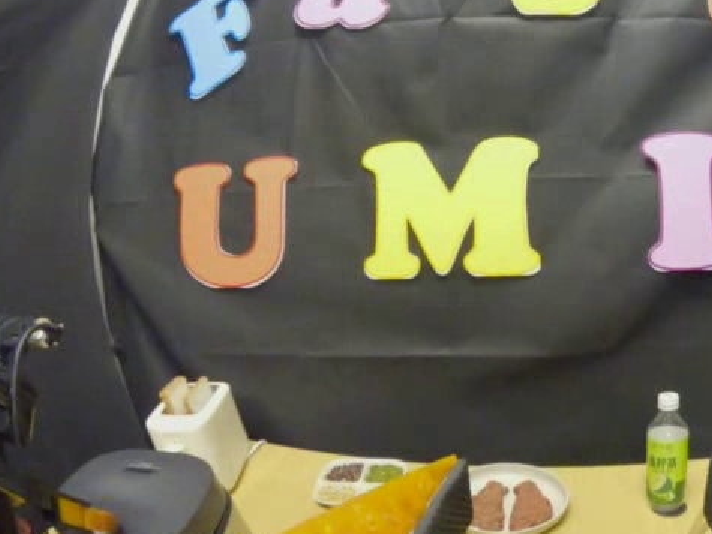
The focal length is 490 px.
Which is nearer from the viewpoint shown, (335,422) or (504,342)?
(504,342)

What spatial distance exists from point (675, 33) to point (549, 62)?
28.7 centimetres

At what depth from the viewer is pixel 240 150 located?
1.004 metres

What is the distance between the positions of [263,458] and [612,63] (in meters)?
1.154

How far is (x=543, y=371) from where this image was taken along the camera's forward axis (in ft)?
2.841

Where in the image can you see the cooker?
(140, 509)

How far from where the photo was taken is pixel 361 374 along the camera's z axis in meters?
0.996

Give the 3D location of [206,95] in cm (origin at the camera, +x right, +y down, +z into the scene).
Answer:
(-38.3, -41.1, 98.9)

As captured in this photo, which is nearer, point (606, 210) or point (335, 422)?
point (606, 210)

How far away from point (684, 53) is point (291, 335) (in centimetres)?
106.5

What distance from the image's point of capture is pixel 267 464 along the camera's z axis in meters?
0.895

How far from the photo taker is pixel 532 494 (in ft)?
2.147

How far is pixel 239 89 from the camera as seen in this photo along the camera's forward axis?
987 mm

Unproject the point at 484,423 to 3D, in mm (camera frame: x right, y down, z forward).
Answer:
(245, 366, 917)

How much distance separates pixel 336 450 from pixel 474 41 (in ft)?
3.388

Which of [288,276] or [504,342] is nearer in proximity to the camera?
[504,342]

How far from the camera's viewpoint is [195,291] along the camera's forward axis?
3.394 ft

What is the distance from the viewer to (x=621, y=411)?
0.808 m
